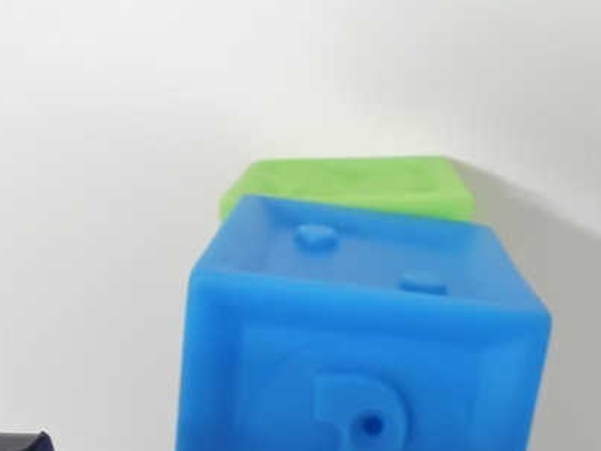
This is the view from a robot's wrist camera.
- Range to the point at column 540, row 192, in meters? Just the number.
= 0.199
- Range to the point at column 315, row 129, in meters? Just the number.
= 0.200
- Range to the point at column 533, row 141, in meters? Just the number.
= 0.196
- Range to the point at column 401, row 166, in meters? Just the number.
= 0.190
